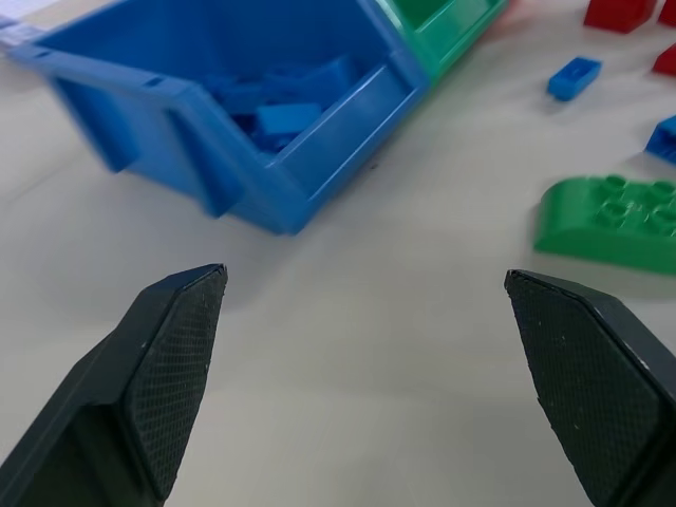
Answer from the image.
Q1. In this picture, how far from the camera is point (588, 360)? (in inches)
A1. Around 2.8 in.

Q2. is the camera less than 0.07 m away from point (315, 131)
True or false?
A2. false

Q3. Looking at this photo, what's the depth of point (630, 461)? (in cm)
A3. Its depth is about 6.1 cm.

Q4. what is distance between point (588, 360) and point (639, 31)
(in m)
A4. 0.312 m

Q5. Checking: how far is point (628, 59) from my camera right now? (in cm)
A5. Somewhere near 25.4 cm.

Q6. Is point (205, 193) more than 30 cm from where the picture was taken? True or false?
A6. false

